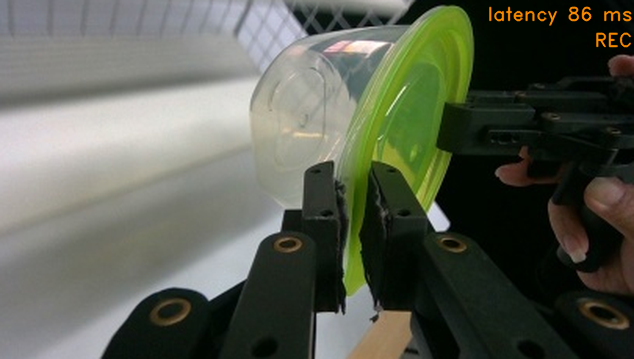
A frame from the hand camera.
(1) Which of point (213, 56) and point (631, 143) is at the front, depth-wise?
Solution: point (631, 143)
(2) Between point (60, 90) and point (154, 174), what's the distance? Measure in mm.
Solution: 98
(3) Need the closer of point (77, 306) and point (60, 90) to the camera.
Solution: point (77, 306)
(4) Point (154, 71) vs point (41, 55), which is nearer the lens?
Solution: point (41, 55)
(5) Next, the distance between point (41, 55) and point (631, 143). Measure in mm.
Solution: 393
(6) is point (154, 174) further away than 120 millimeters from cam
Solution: Yes.
